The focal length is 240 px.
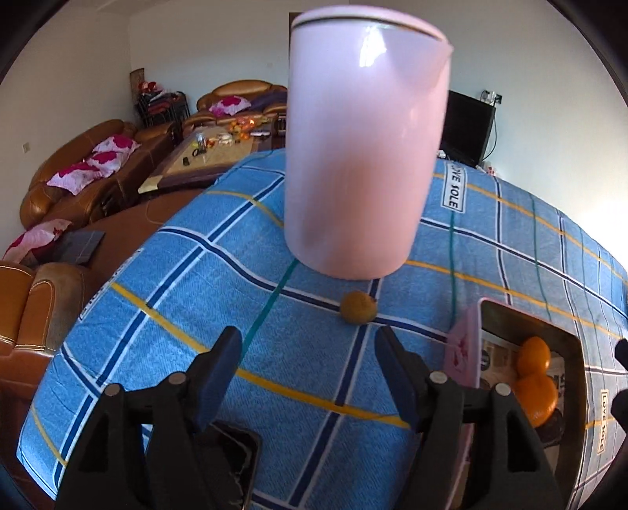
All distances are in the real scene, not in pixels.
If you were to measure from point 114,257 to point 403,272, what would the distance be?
107.2 centimetres

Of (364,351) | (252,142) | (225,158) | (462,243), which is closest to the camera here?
(364,351)

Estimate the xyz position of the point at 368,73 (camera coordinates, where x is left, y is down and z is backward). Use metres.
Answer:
(-0.034, -0.109, -0.098)

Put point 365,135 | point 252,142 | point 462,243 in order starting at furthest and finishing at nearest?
point 252,142, point 462,243, point 365,135

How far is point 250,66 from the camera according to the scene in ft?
8.645

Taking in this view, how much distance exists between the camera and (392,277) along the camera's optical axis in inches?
8.49

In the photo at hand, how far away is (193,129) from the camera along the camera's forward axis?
7.877 feet

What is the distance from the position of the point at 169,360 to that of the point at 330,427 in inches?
4.57

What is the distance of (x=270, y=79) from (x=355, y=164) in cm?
403.5

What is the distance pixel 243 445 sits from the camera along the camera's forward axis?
0.110m

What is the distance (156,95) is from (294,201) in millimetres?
3830

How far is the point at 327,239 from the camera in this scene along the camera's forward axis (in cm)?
19.2

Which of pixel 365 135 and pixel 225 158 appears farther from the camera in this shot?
pixel 225 158

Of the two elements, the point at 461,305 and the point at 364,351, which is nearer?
the point at 364,351

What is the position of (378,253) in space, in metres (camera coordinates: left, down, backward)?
(-0.061, -0.013, -0.197)

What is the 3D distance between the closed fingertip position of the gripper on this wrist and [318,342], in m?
0.043

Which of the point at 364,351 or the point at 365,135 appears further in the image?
the point at 364,351

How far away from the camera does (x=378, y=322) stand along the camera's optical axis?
0.181 meters

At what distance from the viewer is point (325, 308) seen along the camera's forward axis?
189 mm

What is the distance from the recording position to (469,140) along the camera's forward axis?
1156 mm

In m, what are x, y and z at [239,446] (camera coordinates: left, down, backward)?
(0.040, 0.105, -0.109)

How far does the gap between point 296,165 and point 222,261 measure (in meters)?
0.100

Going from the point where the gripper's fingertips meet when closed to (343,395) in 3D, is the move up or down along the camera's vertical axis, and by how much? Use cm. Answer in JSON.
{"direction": "down", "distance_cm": 4.8}

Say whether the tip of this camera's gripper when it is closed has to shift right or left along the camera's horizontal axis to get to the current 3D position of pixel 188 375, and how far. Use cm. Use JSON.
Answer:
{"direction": "left", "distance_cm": 4.3}

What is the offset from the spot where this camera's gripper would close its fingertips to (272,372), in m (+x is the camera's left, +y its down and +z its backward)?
(0.023, 0.036, -0.022)

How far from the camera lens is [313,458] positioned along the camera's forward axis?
111mm

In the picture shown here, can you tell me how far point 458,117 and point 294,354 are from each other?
5.993ft
